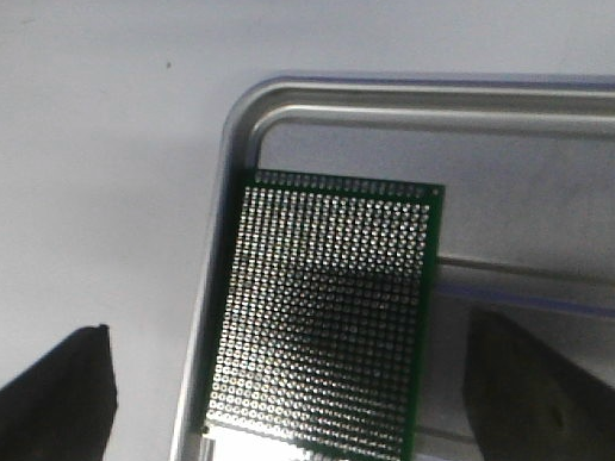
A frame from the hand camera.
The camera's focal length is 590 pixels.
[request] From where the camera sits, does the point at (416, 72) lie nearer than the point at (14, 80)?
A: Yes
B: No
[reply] A
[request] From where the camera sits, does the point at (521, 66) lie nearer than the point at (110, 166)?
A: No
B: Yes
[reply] B
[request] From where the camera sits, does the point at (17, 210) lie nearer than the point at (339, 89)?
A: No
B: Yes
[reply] A
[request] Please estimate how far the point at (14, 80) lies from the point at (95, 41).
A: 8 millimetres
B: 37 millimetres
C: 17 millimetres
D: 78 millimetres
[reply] B
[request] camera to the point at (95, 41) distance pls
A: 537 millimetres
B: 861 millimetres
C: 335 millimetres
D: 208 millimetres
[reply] D
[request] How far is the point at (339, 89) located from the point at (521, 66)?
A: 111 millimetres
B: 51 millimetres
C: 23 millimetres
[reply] B
